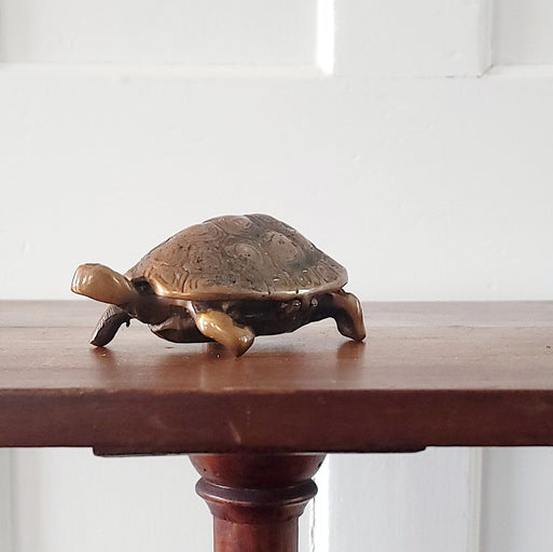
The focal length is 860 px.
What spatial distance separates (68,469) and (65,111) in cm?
32

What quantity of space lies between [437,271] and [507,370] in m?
0.39

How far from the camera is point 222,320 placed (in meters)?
0.42

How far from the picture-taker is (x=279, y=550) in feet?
1.56

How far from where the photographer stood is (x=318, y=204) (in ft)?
2.48

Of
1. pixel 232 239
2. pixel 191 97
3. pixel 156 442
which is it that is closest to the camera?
pixel 156 442

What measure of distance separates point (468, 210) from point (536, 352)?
0.35 m

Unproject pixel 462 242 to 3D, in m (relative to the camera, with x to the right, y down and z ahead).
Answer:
(0.16, -0.03, 0.76)

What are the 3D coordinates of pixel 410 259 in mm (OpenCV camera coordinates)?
(118, -15, 760)

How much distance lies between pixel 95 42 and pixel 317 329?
1.25 feet

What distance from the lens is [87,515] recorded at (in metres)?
0.78

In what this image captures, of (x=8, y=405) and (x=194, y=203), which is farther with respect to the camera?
(x=194, y=203)

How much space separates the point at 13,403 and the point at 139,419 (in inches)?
1.9

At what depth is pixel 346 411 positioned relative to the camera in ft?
1.08

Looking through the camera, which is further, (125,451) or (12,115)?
(12,115)

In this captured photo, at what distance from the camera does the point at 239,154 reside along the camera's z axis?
75 cm

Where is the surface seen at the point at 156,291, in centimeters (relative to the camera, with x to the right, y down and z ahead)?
(-6, 1, 43)

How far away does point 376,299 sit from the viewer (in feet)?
2.48

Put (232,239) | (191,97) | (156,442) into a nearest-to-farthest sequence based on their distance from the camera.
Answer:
(156,442), (232,239), (191,97)

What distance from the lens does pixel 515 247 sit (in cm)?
76

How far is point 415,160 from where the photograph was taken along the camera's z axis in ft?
2.49

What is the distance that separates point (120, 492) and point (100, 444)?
1.58 ft
